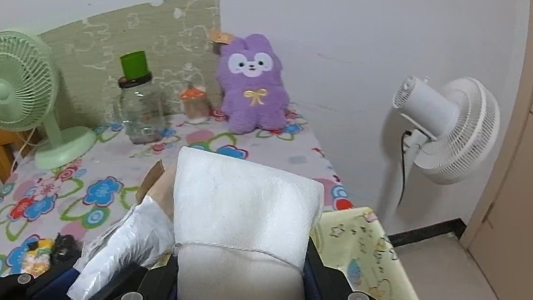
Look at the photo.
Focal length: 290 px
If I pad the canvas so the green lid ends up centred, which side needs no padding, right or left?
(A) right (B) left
(A) right

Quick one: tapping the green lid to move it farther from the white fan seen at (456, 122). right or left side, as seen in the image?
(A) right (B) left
(A) right

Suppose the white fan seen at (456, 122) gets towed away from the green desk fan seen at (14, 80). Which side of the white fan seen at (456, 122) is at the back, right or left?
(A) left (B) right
(A) left

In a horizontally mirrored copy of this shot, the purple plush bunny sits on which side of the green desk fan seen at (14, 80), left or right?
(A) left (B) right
(A) left

